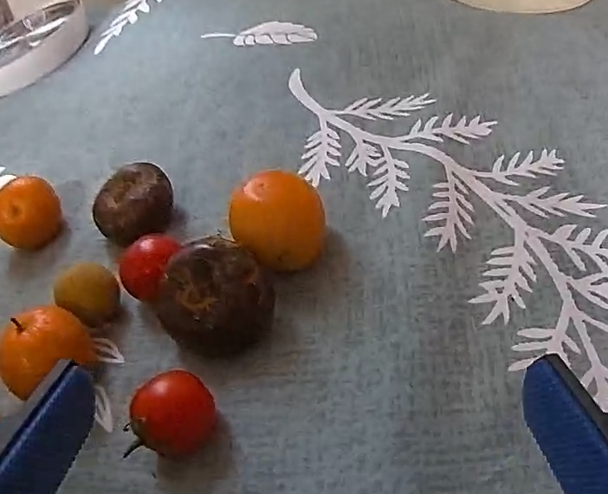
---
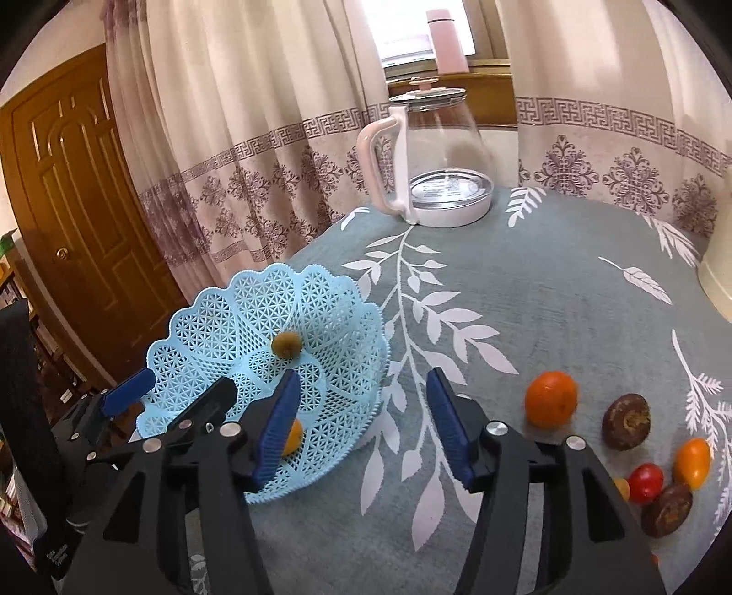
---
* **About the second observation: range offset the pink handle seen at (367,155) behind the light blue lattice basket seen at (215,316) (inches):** 2.1
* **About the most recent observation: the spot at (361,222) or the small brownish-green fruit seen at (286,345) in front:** small brownish-green fruit seen at (286,345)
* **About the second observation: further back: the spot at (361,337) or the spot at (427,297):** spot at (427,297)
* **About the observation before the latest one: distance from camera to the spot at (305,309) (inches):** 7.8
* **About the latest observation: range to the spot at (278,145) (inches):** 24.2
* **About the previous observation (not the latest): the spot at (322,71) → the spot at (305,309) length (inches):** 6.9
